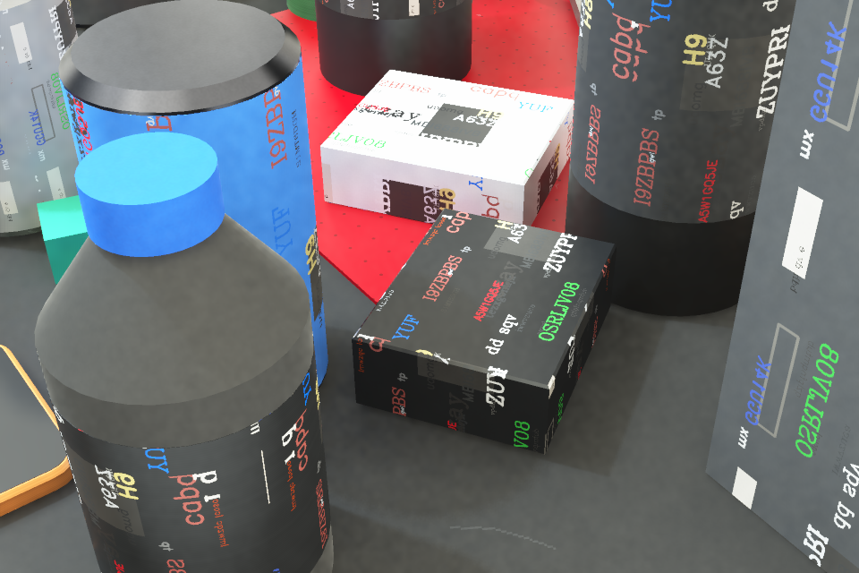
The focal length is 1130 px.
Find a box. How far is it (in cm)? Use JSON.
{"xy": [447, 149], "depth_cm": 44.5}
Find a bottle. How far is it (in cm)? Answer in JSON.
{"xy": [184, 374], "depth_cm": 24.2}
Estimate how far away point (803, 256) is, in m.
0.28
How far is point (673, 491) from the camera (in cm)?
34.0
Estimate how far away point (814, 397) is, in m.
0.29
